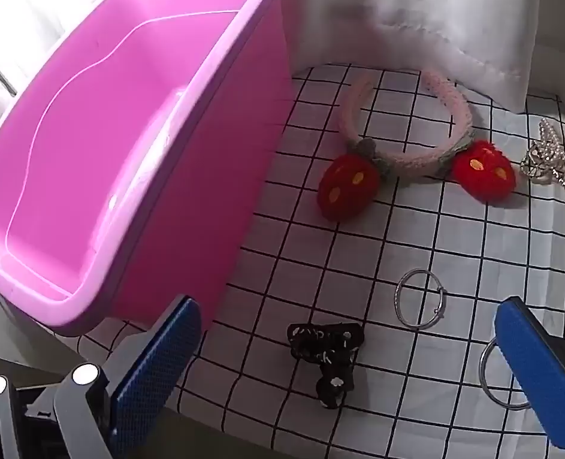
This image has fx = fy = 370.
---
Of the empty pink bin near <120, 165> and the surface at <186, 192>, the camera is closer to the surface at <186, 192>.
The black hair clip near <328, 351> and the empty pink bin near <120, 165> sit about 34.7 centimetres from each other.
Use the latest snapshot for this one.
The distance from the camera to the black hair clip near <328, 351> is 28.1 centimetres.
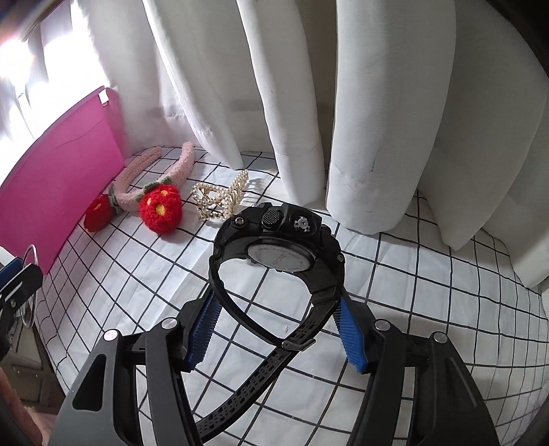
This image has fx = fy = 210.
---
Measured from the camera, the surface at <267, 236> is 9.2 centimetres away.
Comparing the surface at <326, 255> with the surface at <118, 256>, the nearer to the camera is the surface at <326, 255>.
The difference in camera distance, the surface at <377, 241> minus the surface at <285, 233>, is 11.0 centimetres.
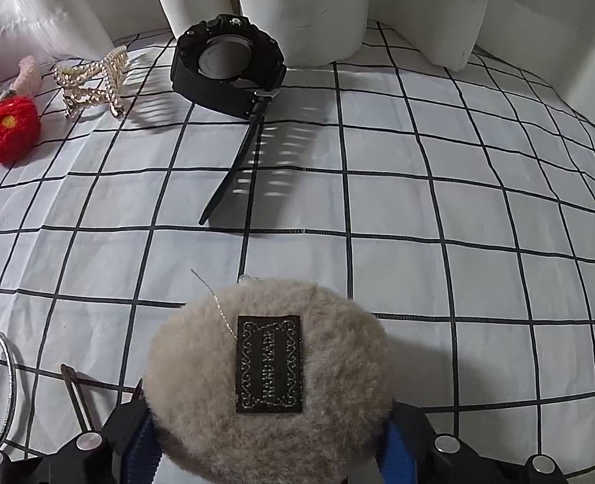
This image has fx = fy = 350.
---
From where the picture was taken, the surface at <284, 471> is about 7.3 centimetres away.
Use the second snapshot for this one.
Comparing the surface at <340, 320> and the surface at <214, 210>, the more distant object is the surface at <214, 210>.
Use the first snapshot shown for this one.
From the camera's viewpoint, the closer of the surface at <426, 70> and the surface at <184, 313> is the surface at <184, 313>.
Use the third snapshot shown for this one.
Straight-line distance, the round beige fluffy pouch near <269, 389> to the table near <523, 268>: 15.1 centimetres.
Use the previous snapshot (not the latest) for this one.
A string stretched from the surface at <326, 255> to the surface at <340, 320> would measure 3.5 centimetres.
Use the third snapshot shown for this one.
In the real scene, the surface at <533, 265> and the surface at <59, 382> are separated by 24.3 centimetres, point to point.
